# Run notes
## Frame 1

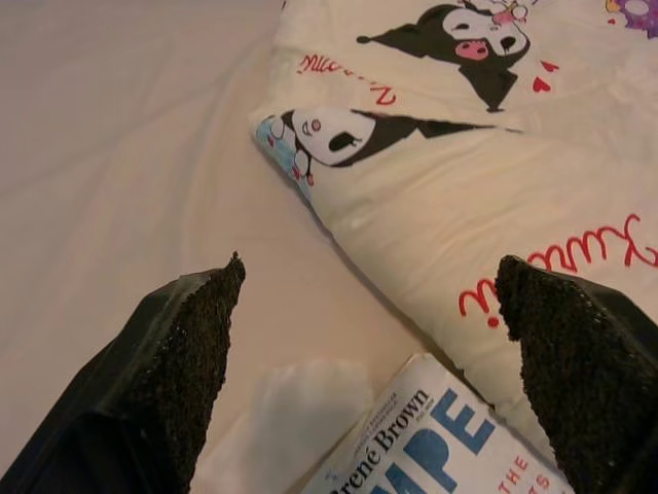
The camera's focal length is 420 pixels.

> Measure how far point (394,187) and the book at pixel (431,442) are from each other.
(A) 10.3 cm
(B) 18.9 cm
B
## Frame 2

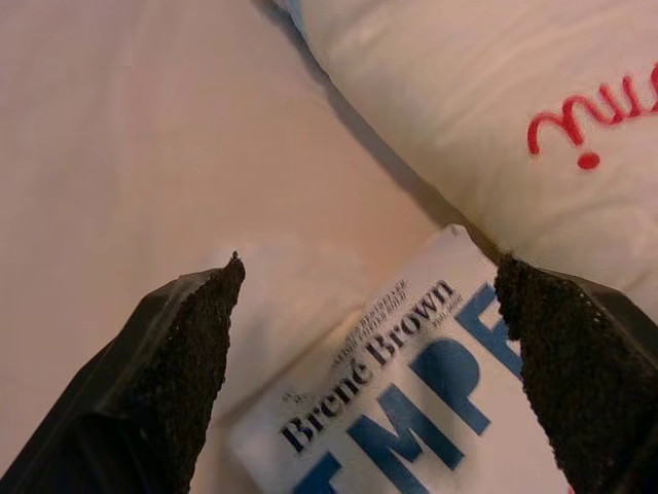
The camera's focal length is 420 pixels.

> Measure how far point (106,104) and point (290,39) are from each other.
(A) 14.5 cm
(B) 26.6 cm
A
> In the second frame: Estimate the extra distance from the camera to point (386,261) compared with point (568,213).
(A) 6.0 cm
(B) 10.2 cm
A
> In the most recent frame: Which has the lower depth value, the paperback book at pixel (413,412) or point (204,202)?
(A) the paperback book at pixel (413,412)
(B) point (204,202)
A
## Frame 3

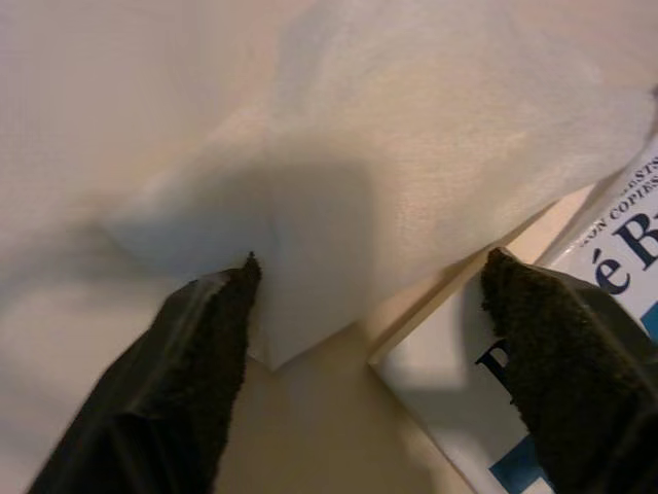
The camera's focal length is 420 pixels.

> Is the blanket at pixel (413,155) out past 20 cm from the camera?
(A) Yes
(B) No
B
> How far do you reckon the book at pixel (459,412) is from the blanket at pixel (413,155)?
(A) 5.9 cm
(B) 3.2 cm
A
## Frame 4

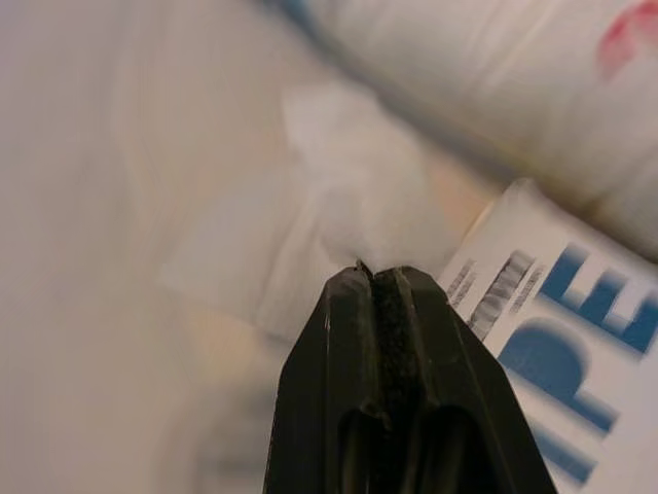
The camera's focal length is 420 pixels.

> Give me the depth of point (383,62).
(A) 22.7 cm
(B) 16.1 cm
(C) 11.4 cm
A
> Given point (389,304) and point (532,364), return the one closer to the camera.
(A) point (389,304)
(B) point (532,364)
A
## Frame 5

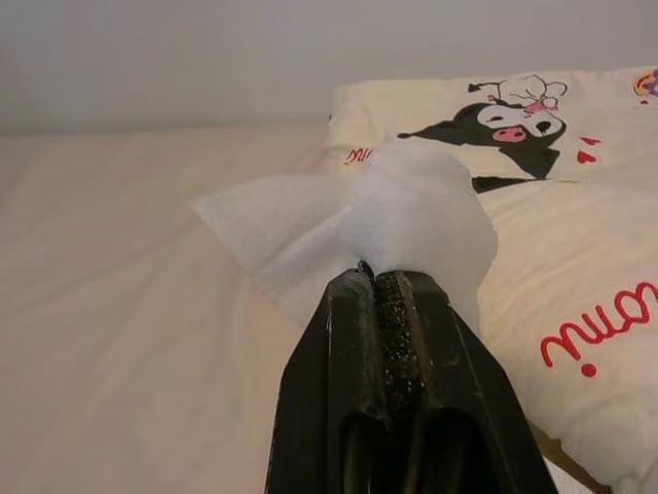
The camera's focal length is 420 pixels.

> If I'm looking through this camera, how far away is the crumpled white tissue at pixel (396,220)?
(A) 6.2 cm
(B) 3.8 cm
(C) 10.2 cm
C
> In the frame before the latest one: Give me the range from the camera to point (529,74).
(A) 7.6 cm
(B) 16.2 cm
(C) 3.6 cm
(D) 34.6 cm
B
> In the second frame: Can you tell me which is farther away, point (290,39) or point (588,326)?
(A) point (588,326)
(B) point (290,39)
B
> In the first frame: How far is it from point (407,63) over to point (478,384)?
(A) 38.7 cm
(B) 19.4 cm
A
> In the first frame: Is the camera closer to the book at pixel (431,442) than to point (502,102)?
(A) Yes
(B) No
A
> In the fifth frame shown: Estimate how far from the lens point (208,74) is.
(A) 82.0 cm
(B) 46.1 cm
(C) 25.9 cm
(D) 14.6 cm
A
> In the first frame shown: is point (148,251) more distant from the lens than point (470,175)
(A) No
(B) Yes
B
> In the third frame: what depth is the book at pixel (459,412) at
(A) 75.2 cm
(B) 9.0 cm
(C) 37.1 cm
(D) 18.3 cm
B
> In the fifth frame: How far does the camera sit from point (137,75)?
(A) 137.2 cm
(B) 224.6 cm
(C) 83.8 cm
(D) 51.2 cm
C
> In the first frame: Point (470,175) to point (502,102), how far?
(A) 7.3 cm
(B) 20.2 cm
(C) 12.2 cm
B
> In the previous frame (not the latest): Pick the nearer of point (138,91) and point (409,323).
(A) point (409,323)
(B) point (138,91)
A
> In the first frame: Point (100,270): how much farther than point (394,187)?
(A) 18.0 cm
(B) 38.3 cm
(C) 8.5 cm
C
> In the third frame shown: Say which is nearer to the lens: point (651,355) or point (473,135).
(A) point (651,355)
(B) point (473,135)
A
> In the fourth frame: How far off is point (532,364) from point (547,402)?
1.3 cm
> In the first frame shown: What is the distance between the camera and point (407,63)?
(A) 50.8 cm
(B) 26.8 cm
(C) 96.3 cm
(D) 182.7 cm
A
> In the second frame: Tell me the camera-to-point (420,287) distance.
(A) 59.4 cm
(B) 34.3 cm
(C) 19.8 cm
C
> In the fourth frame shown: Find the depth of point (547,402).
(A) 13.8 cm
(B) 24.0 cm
A
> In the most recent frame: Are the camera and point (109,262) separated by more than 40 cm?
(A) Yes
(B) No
A
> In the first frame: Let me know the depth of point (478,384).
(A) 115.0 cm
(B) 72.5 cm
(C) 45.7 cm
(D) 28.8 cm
D
